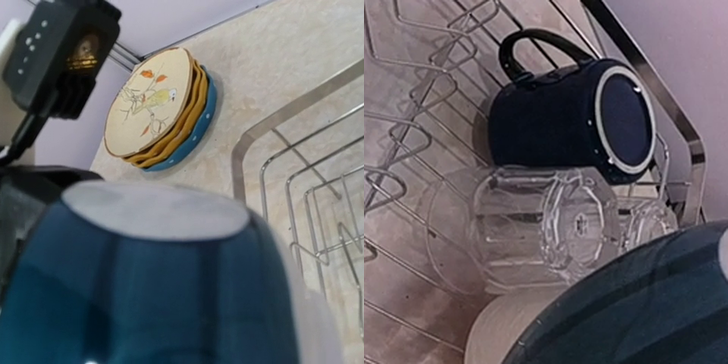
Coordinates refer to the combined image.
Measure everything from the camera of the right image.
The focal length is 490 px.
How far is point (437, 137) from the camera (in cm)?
33.6
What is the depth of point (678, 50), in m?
0.516
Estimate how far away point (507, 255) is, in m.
0.264
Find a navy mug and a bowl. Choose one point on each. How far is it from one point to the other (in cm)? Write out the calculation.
Navy mug: pixel (569, 121), depth: about 29.0 cm
Bowl: pixel (693, 361), depth: about 6.5 cm
Offset across the image: about 6.4 cm
Depth offset = 29.0 - 6.5 = 22.5 cm
Total distance = sqrt(offset across the image^2 + depth offset^2) = sqrt(6.4^2 + 22.5^2) = 23.4 cm
